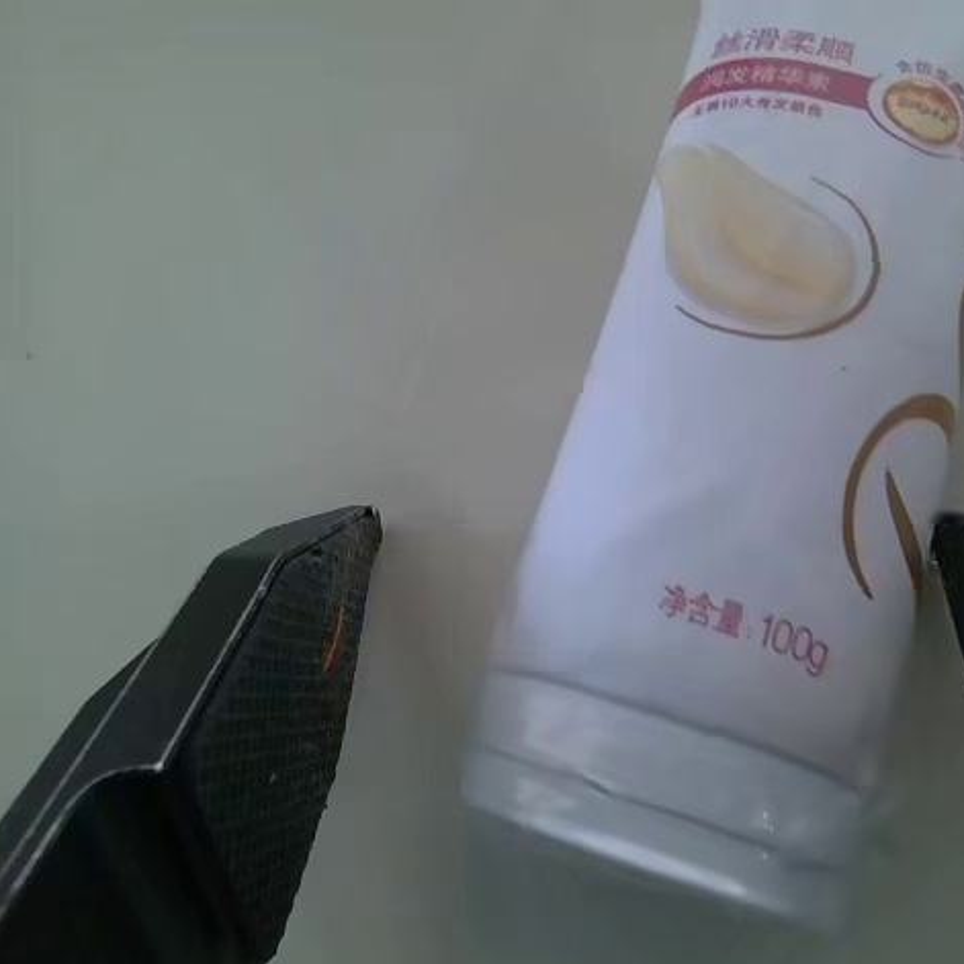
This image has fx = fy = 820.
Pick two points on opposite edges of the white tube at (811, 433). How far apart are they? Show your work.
Real size ≈ 4.0 cm
Edge pixels: (587, 379), (945, 466)
Apparent size = √((945 − 587)² + (466 − 379)²) = 368 px
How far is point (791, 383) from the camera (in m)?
0.084
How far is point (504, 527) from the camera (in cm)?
10.6
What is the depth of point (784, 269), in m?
0.088
